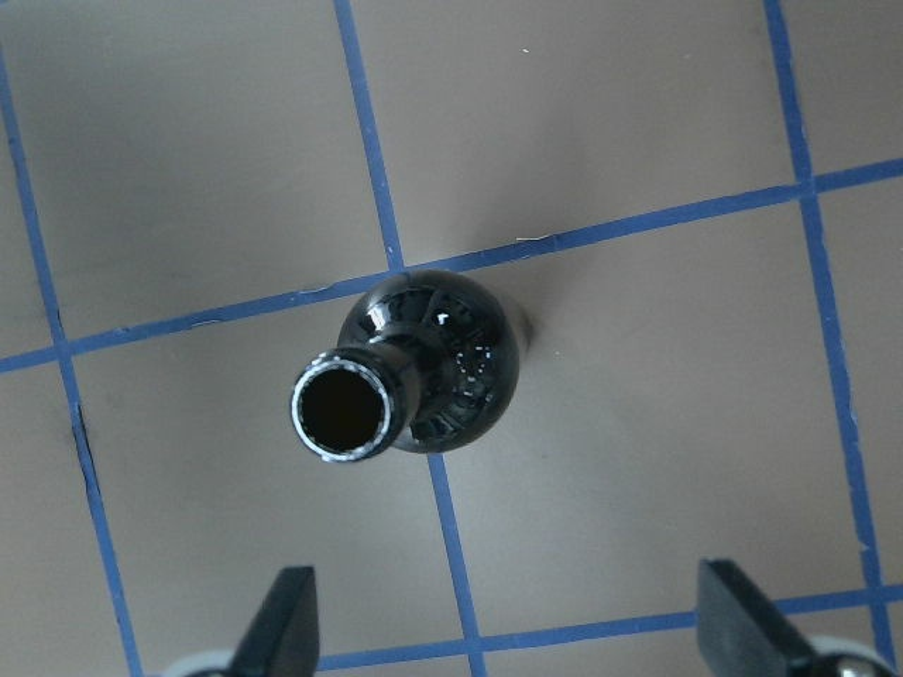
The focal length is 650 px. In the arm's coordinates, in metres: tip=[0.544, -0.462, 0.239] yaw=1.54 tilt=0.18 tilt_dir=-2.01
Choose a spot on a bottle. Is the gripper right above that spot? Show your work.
Bottle: pixel (418, 377)
Spot straight below the gripper: (542, 425)
Offset right in the picture ≈ -0.027 m
Offset up in the picture ≈ 0.047 m
Picture right, in the arm's axes = (cos(yaw), sin(yaw)) = (cos(1.54), sin(1.54)) = (0.031, 1.000)
Picture up, in the arm's axes = (-sin(yaw), cos(yaw)) = (-1.000, 0.031)
Move = offset right × picture right + offset up × picture up = -0.027 × (0.031, 1.000) + 0.047 × (-1.000, 0.031) = (-0.048, -0.026) m
Goal = tip + move = (0.544, -0.462) + (-0.048, -0.026) = (0.496, -0.488) m
Length of the move = √((-0.048)² + (-0.026)²) = 0.055 m
Lined up (within 0.02 m)? 0.055 ≥ 0.02, so no
